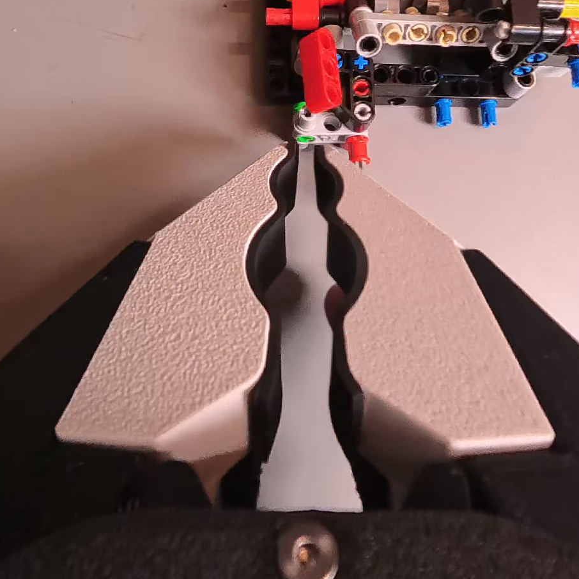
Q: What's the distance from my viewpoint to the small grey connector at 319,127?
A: 14.9 cm from the camera.
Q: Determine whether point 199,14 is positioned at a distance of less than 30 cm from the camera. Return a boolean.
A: True
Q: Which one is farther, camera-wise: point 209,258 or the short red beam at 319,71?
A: The short red beam at 319,71 is farther.
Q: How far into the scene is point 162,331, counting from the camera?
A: Roughly 8.1 cm.
